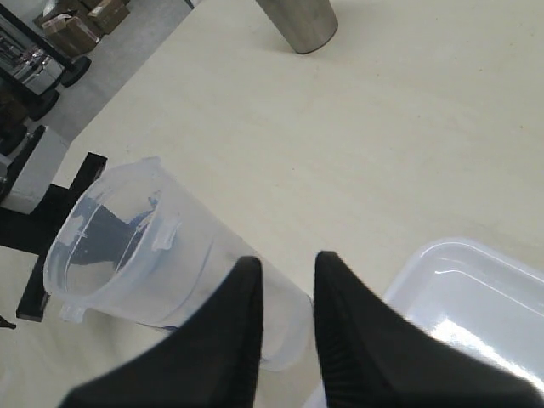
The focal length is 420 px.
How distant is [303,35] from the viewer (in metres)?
0.48

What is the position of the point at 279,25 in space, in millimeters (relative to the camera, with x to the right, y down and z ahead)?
(9, -187, 486)

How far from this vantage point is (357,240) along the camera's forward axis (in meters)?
0.33

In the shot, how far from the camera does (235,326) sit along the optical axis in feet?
0.25

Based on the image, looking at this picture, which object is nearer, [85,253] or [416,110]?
[85,253]

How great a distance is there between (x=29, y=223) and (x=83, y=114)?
2626 millimetres

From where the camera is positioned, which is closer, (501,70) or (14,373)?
(501,70)

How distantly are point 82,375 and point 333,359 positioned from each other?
405mm

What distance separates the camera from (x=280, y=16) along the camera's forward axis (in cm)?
46.8

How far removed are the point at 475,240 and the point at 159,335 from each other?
279 millimetres

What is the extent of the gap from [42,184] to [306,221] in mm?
215

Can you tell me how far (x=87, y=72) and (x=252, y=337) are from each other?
11.204 ft

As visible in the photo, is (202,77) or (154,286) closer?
(154,286)

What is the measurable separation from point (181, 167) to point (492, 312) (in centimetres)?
37.4

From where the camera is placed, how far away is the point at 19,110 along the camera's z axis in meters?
2.98

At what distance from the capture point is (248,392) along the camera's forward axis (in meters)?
0.08

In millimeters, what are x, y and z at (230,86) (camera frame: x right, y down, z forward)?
(-54, -135, 558)

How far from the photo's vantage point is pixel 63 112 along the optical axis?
115.08 inches

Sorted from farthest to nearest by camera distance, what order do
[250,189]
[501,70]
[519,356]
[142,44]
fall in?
[142,44]
[250,189]
[501,70]
[519,356]

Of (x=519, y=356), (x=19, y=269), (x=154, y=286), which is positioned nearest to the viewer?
(x=154, y=286)

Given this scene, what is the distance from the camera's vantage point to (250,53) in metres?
0.58

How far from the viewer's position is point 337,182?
37.1 centimetres

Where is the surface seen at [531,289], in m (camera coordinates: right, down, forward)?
(0.150, 0.059, 0.243)
